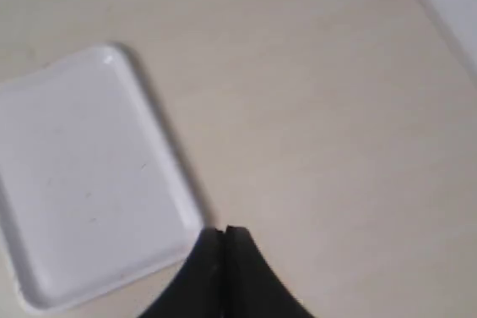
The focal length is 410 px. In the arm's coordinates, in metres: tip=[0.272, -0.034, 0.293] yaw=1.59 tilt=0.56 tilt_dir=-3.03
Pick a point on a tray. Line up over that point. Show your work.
Tray: pixel (94, 208)
Going straight down, the gripper lands at: (238, 238)
Gap right in the image ≈ -0.149 m
Gap up in the image ≈ 0.029 m
Image right, in the arm's axes = (cos(yaw), sin(yaw)) = (cos(1.59), sin(1.59)) = (-0.019, 1.000)
Image up, in the arm's axes = (-sin(yaw), cos(yaw)) = (-1.000, -0.019)
Move = gap right × image right + gap up × image up = -0.149 × (-0.019, 1.000) + 0.029 × (-1.000, -0.019) = (-0.026, -0.150) m
New position = tip + move = (0.272, -0.034) + (-0.026, -0.150) = (0.246, -0.184) m
Distance to move = √((-0.026)² + (-0.150)²) = 0.152 m
Lined up to begin with (within 0.02 m)? 0.152 ≥ 0.02, so no
